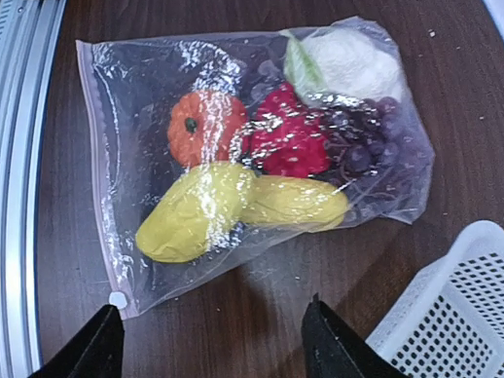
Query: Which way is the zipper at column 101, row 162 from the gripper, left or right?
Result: Left
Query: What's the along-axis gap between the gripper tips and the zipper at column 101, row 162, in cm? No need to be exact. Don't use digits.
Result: Nineteen centimetres
